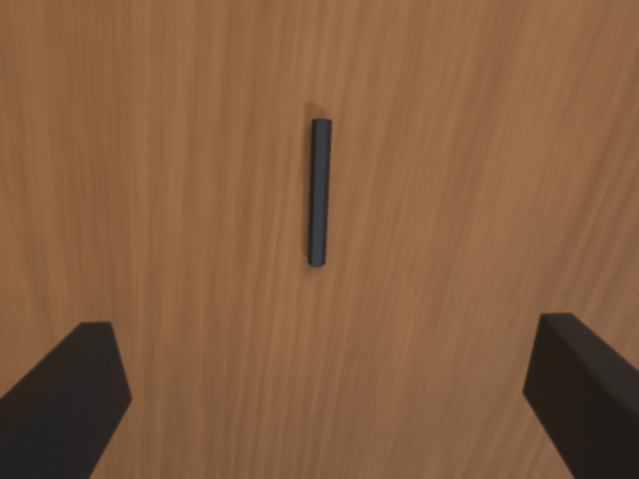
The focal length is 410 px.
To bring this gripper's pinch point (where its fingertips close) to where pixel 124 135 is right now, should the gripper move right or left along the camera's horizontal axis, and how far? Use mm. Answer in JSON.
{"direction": "left", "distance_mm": 73}

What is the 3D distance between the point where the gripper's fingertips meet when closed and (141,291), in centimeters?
12.4

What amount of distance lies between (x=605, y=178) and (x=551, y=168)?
0.072ft

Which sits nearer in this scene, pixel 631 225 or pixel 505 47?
pixel 505 47

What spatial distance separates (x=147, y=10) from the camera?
0.451 ft

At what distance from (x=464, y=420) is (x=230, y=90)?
0.183 meters

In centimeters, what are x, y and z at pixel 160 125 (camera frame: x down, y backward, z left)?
(-4.2, -15.1, 5.8)

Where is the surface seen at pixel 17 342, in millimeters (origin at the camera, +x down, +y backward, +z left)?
(46, -185, 135)

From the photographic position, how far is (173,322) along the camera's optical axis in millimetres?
181

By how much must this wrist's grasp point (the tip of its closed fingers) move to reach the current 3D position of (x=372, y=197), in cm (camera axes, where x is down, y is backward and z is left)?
(-3.9, -8.4, -1.9)

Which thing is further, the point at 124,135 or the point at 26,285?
the point at 26,285

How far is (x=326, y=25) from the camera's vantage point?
5.49 inches

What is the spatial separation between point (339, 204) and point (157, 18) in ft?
0.294

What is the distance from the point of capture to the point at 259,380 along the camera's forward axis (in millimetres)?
193

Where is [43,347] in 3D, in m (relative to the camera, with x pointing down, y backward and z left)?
(0.048, -0.186, 0.123)

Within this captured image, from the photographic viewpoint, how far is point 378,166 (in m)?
0.157

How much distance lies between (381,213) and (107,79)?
110 millimetres

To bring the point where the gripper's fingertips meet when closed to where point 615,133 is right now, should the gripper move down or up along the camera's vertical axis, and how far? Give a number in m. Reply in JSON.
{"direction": "up", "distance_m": 0.062}

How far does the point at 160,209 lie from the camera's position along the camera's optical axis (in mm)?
163

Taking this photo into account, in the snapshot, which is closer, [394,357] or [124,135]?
[124,135]

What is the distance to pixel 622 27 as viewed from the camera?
0.460 feet

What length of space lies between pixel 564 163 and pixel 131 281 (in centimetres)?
17.9

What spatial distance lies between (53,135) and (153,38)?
5.2 cm

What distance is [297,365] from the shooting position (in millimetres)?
190

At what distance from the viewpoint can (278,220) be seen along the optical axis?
164 millimetres
